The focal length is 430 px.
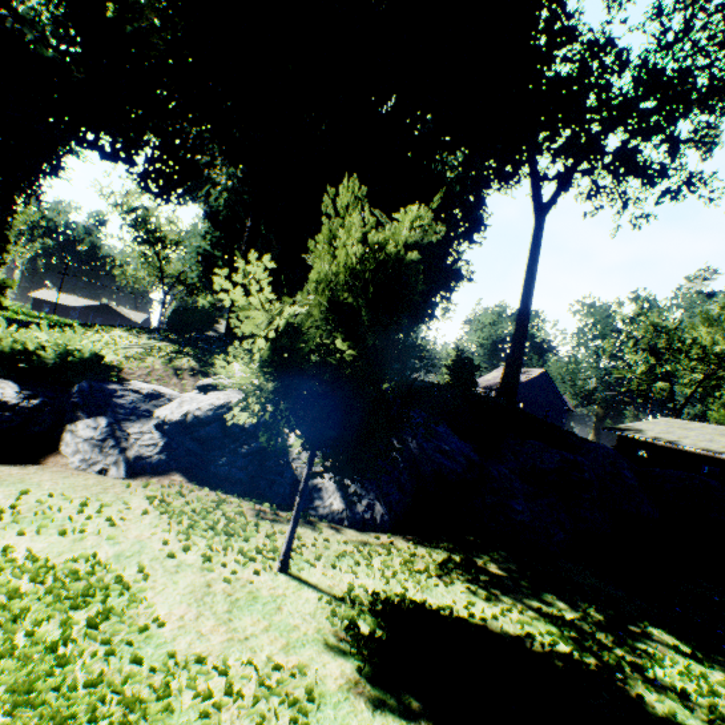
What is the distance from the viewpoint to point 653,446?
31708mm

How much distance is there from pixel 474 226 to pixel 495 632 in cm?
2756

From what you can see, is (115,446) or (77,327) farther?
(77,327)

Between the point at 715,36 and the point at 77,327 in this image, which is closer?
the point at 77,327

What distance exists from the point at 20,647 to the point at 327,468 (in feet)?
9.79

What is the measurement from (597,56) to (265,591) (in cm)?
2218

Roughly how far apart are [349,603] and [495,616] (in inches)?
82.2

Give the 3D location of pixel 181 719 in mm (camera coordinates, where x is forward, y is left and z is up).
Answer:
(2990, 1308, -2581)

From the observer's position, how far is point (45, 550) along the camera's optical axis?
186 inches

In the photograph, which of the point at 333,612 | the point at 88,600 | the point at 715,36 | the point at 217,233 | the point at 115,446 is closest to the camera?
the point at 88,600

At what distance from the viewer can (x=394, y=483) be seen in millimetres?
8891

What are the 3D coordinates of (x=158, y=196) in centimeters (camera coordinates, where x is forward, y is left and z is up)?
(2434, 1143, 930)

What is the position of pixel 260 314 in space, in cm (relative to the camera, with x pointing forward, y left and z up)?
(511, 122, 56)

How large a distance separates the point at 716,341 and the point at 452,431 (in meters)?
46.5

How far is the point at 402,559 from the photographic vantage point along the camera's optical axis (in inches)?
268

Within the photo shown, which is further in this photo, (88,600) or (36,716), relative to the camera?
(88,600)

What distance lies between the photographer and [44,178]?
113 feet

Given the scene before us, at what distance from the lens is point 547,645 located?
521 cm

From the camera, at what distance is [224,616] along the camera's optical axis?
428cm

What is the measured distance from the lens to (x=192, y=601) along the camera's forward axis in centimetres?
440

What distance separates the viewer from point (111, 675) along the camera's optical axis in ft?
10.6

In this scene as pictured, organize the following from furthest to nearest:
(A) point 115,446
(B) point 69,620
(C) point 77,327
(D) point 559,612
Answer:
(C) point 77,327
(A) point 115,446
(D) point 559,612
(B) point 69,620

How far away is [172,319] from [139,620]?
16.8m
